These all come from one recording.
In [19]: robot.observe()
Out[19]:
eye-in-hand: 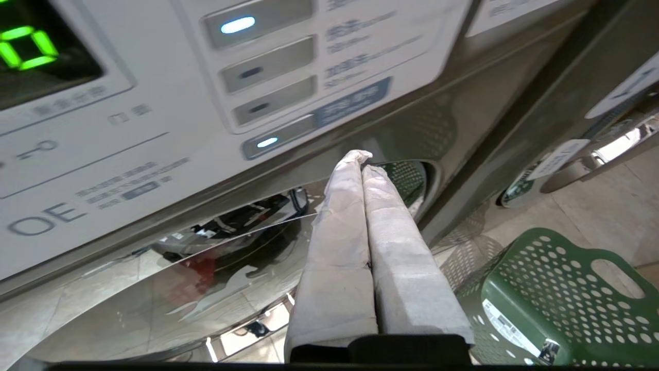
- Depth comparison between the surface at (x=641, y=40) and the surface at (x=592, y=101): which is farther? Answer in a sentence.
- Between the surface at (x=641, y=40) and the surface at (x=592, y=101), the one lying at greater depth is the surface at (x=592, y=101).
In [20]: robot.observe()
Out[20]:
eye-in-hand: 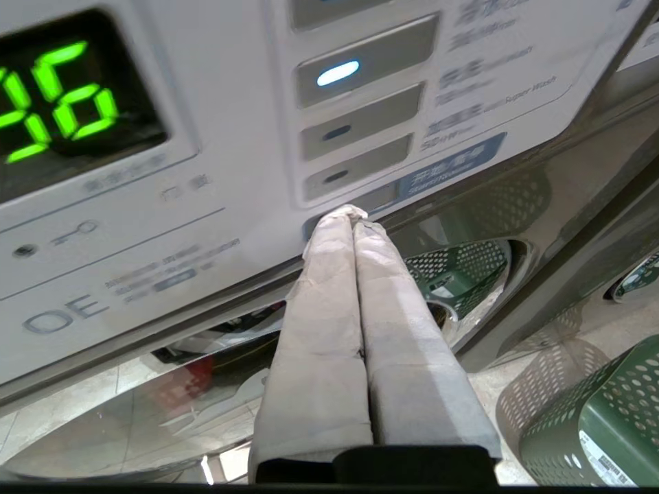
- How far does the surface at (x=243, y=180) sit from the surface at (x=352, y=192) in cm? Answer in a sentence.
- Taking depth into account, the surface at (x=352, y=192) and the surface at (x=243, y=180) are 4.2 centimeters apart.
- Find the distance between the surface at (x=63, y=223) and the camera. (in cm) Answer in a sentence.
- In this image, the depth of the surface at (x=63, y=223) is roughly 11.1 centimeters.
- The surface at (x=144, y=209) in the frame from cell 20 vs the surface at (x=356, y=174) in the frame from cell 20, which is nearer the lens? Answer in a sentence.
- Of the surface at (x=144, y=209) in the frame from cell 20 and the surface at (x=356, y=174) in the frame from cell 20, the one in front from the camera's view is the surface at (x=144, y=209) in the frame from cell 20.
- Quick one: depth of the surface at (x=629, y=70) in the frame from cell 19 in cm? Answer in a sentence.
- The z-distance from the camera to the surface at (x=629, y=70) in the frame from cell 19 is 28.6 centimeters.
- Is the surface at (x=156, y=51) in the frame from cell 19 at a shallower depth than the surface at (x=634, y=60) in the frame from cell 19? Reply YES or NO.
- YES
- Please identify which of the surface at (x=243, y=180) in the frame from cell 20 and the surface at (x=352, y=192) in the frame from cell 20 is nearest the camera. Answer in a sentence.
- Looking at the surface at (x=243, y=180) in the frame from cell 20 and the surface at (x=352, y=192) in the frame from cell 20, the camera sits closer to the surface at (x=243, y=180) in the frame from cell 20.
